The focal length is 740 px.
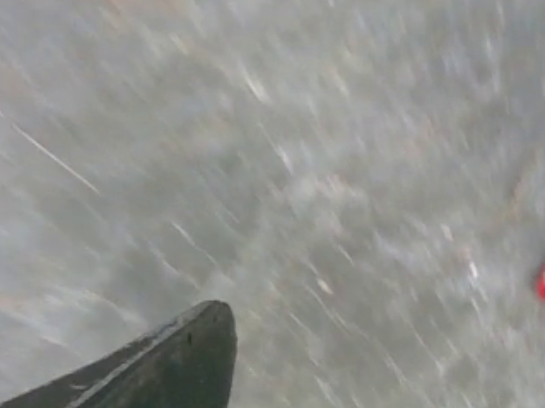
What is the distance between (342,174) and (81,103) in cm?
12.7

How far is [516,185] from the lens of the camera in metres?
0.400

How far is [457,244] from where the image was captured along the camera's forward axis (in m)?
0.379

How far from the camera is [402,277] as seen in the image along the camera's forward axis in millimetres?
367

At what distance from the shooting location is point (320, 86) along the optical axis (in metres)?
0.402

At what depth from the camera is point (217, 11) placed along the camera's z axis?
41.0 cm

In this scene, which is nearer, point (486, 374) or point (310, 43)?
point (486, 374)

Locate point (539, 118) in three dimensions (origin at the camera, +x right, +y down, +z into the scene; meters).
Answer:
(0.158, -0.052, 0.420)

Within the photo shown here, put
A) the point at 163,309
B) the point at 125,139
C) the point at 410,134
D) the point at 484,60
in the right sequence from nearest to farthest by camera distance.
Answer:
the point at 163,309
the point at 125,139
the point at 410,134
the point at 484,60

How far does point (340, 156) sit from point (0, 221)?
15.6 cm

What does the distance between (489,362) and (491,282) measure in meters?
0.043

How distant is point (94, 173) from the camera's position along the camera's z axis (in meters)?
0.363

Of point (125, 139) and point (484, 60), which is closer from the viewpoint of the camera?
point (125, 139)

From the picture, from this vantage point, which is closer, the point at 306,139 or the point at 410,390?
the point at 410,390

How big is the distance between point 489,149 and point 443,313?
0.103m

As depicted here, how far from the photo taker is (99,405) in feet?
0.326

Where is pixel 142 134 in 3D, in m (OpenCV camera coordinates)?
(-0.058, -0.033, 0.375)

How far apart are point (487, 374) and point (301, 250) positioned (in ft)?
0.365

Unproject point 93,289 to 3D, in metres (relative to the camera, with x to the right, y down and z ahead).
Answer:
(-0.074, 0.037, 0.343)

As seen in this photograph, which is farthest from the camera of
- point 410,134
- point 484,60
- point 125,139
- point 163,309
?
point 484,60

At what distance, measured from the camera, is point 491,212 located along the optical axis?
39.0cm

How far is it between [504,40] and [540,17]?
0.036 metres

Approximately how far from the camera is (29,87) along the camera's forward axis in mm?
375
